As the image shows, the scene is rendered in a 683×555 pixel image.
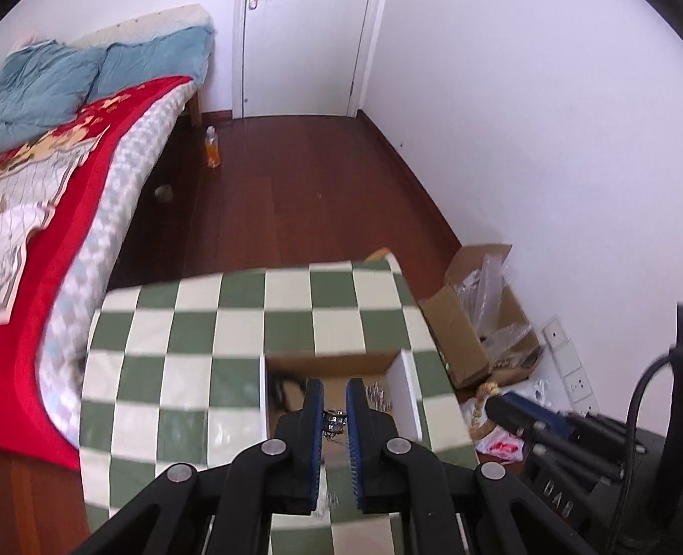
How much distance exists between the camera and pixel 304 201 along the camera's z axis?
1.356 meters

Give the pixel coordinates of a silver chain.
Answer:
(335,420)

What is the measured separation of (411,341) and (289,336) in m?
0.189

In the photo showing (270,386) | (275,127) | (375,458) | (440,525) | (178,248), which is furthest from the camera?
(275,127)

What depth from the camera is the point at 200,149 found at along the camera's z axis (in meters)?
1.572

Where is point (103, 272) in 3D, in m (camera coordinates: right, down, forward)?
(-0.475, -0.022, 0.479)

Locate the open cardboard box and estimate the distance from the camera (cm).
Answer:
(405, 382), 35.1 cm

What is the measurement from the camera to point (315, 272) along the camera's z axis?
1.706 ft

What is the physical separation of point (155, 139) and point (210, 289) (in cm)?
74.2

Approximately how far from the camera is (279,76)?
1752 millimetres

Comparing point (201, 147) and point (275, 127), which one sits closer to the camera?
point (201, 147)

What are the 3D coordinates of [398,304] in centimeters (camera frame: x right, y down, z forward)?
(9.6, 4.5, 50.5)

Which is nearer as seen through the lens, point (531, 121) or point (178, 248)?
point (531, 121)

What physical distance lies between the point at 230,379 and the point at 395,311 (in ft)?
0.908

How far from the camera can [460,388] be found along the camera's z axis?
872 mm

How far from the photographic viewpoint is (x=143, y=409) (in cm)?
32.4

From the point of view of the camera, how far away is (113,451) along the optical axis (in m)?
0.273

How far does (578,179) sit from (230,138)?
5.953ft

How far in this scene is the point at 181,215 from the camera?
3.897 ft
